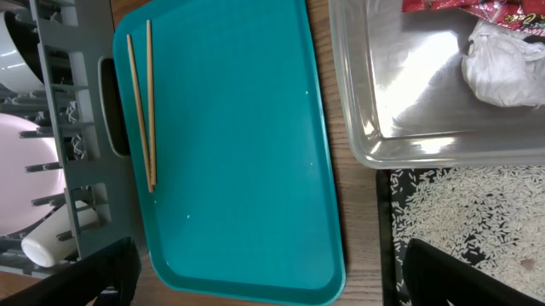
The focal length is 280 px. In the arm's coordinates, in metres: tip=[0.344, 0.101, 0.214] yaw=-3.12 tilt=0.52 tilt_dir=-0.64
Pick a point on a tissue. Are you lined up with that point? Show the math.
Tissue: at (502, 69)
Where the gripper would land: (355, 162)
Error right in the image ≈ 0.109 m
Error up in the image ≈ 0.084 m
Image right, in the arm's axes = (cos(yaw), sin(yaw)) = (cos(-3.12), sin(-3.12)) = (-1.000, -0.022)
Image up, in the arm's axes = (-sin(yaw), cos(yaw)) = (0.022, -1.000)
Move = error right * image right + error up * image up = 0.109 * (-1.000, -0.022) + 0.084 * (0.022, -1.000) = (-0.107, -0.086) m
Target = tip + move = (0.344, 0.101) + (-0.107, -0.086) = (0.237, 0.015) m
Length of the move = sqrt((-0.107)^2 + (-0.086)^2) = 0.137 m
Lined up (within 0.02 m)? 0.137 >= 0.02, so no
